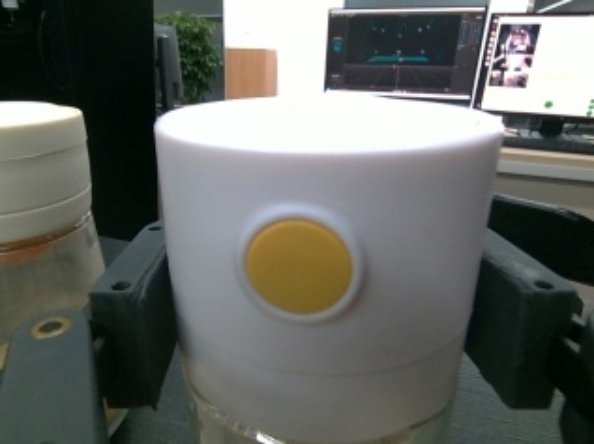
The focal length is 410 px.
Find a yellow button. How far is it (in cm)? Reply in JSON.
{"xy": [298, 261], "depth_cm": 5.9}
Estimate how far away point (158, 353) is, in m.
0.08
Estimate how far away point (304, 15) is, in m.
3.60
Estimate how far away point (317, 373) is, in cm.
6.6
